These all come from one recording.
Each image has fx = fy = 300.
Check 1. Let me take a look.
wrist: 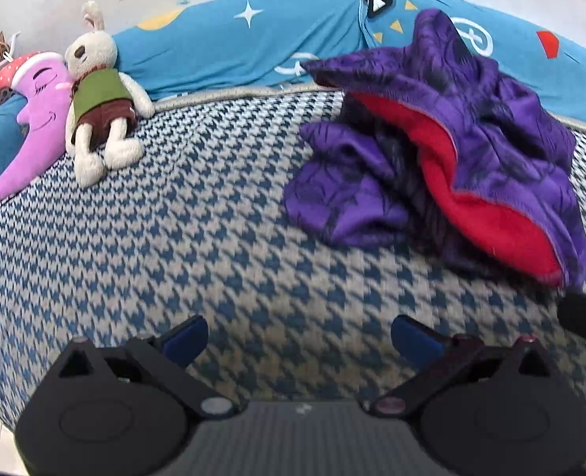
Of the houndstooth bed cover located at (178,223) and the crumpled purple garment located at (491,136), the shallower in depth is the crumpled purple garment.
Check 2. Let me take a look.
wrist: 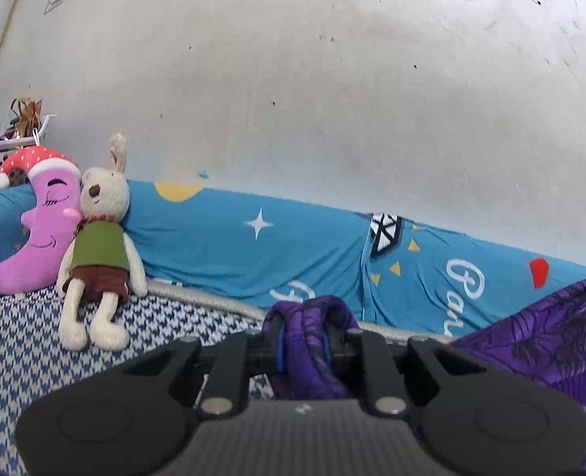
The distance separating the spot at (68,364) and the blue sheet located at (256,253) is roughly 34.0 cm.
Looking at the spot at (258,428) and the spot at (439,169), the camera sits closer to the spot at (258,428).
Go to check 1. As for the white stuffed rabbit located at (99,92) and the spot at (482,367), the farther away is the white stuffed rabbit located at (99,92).
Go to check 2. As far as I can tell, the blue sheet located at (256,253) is 47.7 cm from the camera.
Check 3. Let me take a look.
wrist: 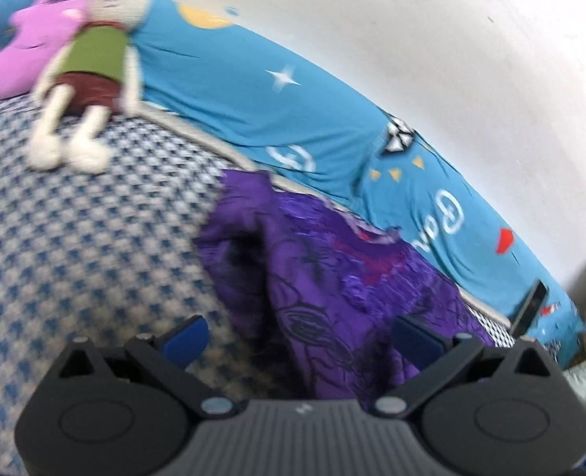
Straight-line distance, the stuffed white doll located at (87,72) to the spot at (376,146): 43.6 cm.
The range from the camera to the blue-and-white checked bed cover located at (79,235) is 22.5 cm.
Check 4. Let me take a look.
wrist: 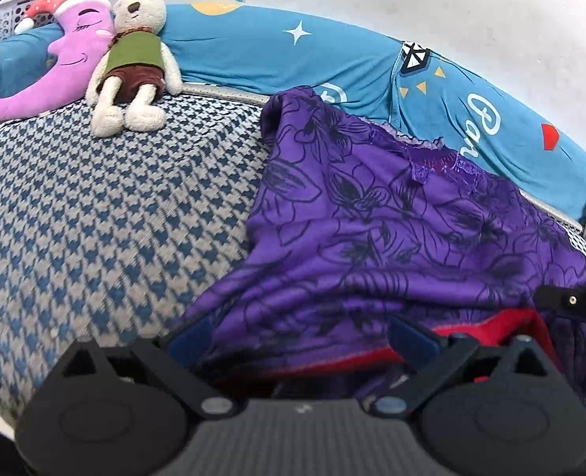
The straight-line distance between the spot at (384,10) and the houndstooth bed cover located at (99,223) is 59.7 cm.
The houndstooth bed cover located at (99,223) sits 22.7 cm from the camera.
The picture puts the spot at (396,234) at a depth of 22.7 cm.
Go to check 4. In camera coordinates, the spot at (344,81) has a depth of 44.5 cm.
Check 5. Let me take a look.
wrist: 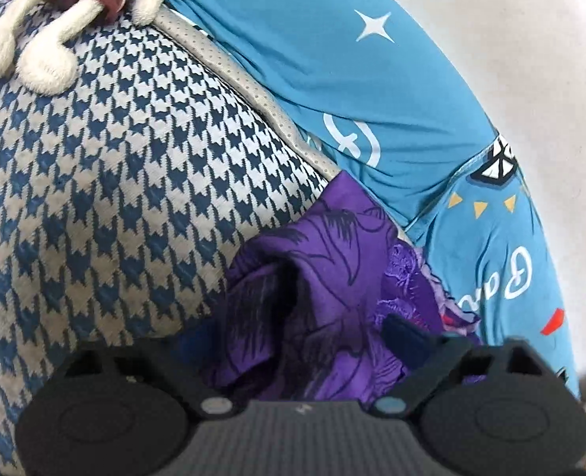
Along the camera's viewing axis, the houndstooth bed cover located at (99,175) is 14.1 cm out.
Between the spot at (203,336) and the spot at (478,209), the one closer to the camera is the spot at (203,336).
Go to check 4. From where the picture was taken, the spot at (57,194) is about 23.8 cm away.
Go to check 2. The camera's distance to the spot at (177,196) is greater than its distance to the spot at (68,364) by 23.9 cm.
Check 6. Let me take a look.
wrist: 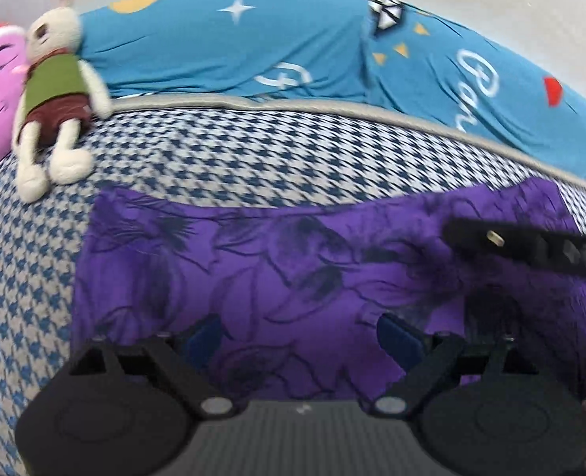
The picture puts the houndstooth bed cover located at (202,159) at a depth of 28.9 cm.
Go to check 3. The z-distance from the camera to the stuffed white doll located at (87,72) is 26.4 cm.
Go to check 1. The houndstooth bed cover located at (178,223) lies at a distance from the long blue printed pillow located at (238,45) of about 32.8 cm.
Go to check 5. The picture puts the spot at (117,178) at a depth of 15.2 cm.
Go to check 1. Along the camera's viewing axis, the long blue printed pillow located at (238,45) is 39.3 cm out.
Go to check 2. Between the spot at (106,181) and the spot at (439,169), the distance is 60.8 cm.
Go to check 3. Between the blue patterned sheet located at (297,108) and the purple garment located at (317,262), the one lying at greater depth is the blue patterned sheet.
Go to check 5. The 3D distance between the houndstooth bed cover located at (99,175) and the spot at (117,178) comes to 1.2 cm.
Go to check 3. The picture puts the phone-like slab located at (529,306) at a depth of 54.5 cm.
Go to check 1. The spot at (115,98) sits 36.0 cm from the camera.
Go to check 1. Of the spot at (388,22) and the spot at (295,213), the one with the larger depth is the spot at (388,22).
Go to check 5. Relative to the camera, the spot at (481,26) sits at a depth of 24.5 cm.
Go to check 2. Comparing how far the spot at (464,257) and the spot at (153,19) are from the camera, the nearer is the spot at (464,257).
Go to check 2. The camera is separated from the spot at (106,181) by 44.2 cm.
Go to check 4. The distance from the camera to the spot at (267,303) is 17.6 cm.
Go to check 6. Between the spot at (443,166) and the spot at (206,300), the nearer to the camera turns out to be the spot at (206,300).
